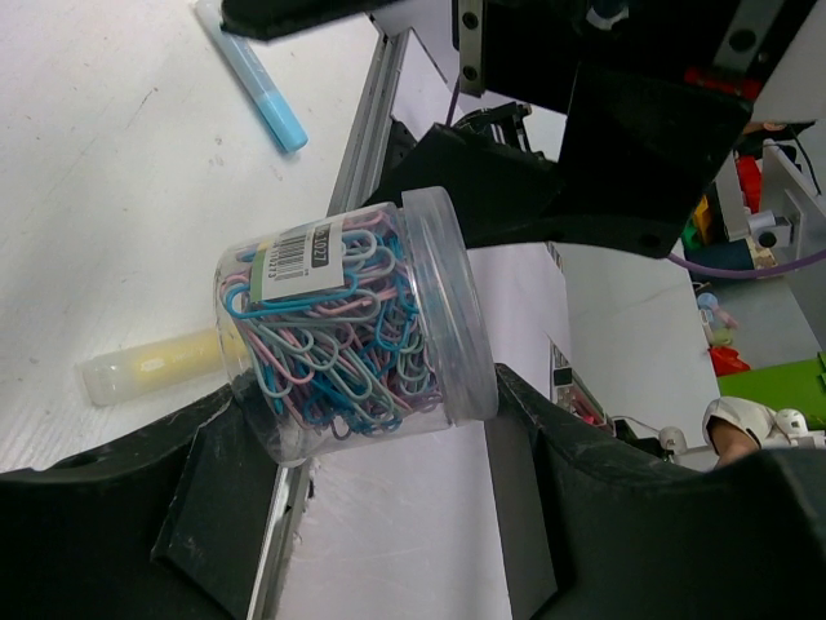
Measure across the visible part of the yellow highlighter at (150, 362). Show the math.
Physical span ≈ 2.3 cm
Edges: (146, 345), (158, 389)
Apparent span = √((158 - 146)² + (389 - 345)²) = 46 px
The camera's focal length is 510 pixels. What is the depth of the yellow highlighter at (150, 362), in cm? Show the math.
Distance from the camera = focal length × physical span / apparent span = 510 × 2.3 / 46 = 25.5 cm
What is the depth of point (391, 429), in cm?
11.0
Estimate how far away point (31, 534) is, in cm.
5.1
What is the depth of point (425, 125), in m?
0.640
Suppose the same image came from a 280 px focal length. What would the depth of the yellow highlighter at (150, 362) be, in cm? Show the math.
Distance from the camera = focal length × physical span / apparent span = 280 × 2.3 / 46 = 14.0 cm
